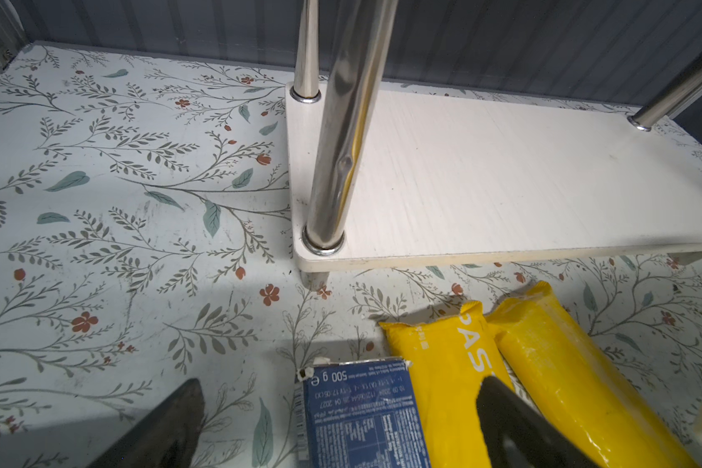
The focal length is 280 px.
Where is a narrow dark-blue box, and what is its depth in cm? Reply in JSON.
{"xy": [360, 442], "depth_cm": 16.1}
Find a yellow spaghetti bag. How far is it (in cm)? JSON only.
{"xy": [591, 403], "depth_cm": 19.9}
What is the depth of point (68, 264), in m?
0.216
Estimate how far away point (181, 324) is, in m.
0.208
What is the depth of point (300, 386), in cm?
17.6
